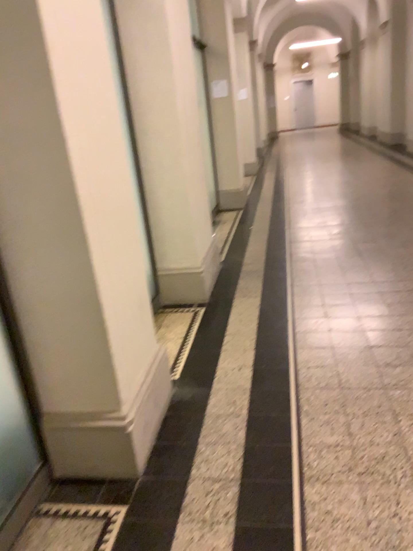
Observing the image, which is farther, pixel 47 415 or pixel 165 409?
pixel 165 409

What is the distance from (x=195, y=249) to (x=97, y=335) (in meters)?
2.03

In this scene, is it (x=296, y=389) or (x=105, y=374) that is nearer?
(x=105, y=374)

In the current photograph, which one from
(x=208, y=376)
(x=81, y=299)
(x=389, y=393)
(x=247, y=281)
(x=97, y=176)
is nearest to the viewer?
(x=81, y=299)

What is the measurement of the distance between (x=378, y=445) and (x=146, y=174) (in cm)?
224

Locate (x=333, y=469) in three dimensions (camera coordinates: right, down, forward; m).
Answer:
(0.50, 0.78, 1.78)

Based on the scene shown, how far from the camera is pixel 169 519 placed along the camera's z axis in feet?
5.37

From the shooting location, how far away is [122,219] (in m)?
1.99

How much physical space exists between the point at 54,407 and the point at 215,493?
2.30 ft

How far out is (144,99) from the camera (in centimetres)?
307

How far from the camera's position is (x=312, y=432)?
200 centimetres

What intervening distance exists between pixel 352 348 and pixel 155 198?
166cm

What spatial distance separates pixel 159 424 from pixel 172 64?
2351 millimetres

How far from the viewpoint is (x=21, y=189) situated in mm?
1520

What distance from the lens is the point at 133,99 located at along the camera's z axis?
3045mm

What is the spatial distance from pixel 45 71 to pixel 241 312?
2232mm

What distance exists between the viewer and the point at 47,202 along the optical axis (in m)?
1.52

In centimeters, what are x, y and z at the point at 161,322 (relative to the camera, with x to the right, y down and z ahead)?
(-31, 38, 323)

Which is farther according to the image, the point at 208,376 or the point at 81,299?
the point at 208,376

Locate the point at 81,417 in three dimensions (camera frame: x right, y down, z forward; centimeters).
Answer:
(-48, 58, 178)

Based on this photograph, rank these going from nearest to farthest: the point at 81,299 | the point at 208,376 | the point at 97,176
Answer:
the point at 81,299 → the point at 97,176 → the point at 208,376

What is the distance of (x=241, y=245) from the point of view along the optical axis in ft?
16.0

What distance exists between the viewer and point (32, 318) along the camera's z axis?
168 cm
